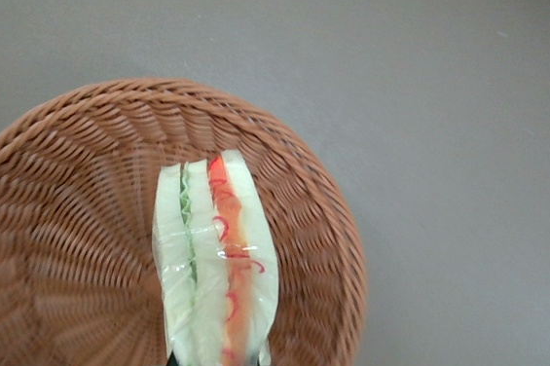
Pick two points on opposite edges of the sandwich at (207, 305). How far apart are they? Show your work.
Physical size ≈ 4.5 cm
Edges: (163, 311), (278, 297)
Apparent size = √((278 - 163)² + (311 - 297)²) = 116 px
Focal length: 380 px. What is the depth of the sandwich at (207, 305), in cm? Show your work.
Distance from the camera = focal length × physical size / apparent size = 380 × 4.5 / 116 = 14.7 cm
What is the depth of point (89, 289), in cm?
30.0
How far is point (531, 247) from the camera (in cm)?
31.6
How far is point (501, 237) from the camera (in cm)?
31.4
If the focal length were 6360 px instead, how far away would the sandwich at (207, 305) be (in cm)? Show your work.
Distance from the camera = focal length × physical size / apparent size = 6360 × 4.5 / 116 = 246.7 cm
